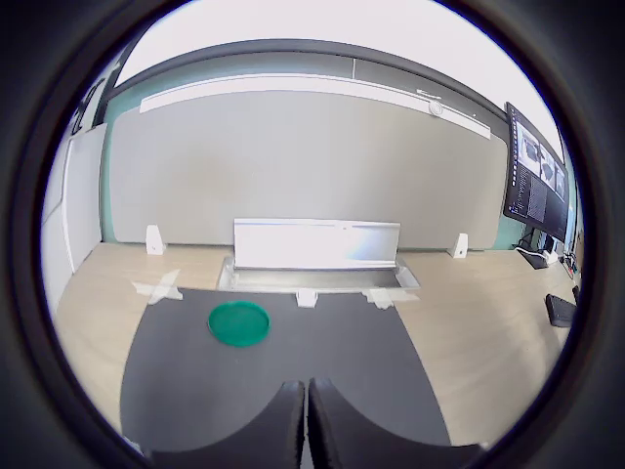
(1) Give the depth of the white terminal near column 308, row 298 relative to the camera. Round it.
Solution: 16 inches.
(2) The green lid near column 239, row 322 is how far from the white terminal near column 308, row 298? Round it.
Solution: 5 inches.
(3) How far does the camera sit from pixel column 257, row 59? Round it.
Solution: 15 inches.
(4) What's the camera depth reading for pixel column 205, row 421? Round it.
Solution: 8 inches.
(5) Give me the range from the camera to pixel column 438, row 355. Round it.
Solution: 12 inches.
